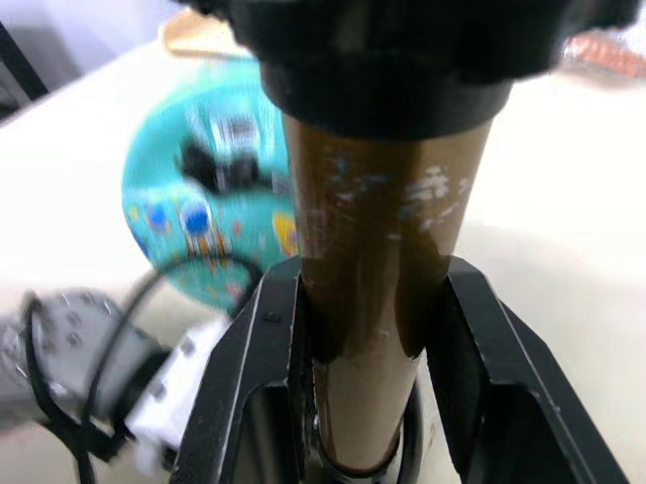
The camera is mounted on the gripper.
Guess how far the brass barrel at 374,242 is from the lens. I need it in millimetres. That's 56 mm.
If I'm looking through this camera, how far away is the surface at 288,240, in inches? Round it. Looks like 7 in.
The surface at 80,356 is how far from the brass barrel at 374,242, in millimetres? Roughly 195 mm.
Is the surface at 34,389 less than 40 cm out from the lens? Yes.
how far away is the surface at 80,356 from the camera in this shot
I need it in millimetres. Estimated at 192 mm.
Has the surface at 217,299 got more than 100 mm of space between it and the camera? Yes.
